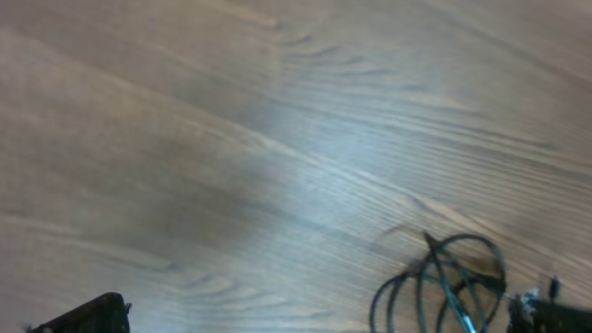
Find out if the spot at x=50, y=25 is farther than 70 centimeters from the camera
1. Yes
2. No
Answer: 2. No
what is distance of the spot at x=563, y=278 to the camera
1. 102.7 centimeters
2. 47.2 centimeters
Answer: 2. 47.2 centimeters
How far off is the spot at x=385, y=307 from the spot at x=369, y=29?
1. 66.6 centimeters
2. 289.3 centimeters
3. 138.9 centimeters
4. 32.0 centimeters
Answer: 4. 32.0 centimeters
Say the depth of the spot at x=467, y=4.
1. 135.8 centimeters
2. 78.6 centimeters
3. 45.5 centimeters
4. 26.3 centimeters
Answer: 3. 45.5 centimeters
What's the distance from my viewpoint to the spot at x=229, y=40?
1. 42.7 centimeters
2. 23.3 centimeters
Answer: 1. 42.7 centimeters
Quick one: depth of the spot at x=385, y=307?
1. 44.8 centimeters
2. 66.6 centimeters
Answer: 1. 44.8 centimeters
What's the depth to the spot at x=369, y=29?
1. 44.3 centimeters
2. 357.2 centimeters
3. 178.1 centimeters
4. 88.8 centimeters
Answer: 1. 44.3 centimeters
